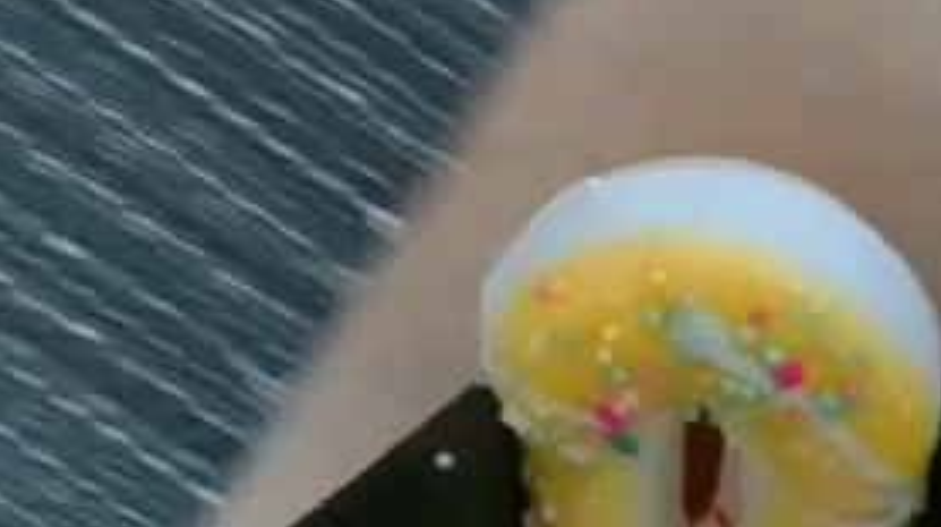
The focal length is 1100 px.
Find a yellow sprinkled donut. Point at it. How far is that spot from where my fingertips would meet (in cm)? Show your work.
Where the fingertips would meet: at (695, 413), depth ~ 10.9 cm
Yellow sprinkled donut: at (715, 348), depth ~ 8.0 cm
Ahead = object depth - fingertip depth = 8.0 - 10.9 = -2.9 cm
Right of the fingertips ~ -0.1 cm
Down from the fingertips ~ -1.0 cm
Straight-line distance = sqrt(ahead**2 + right**2 + down**2) = sqrt((-2.9)**2 + (-0.1)**2 + (-1.0)**2) = 3.1 cm
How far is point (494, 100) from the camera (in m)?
0.098
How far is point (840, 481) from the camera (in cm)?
8.3
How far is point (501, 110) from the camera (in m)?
0.098
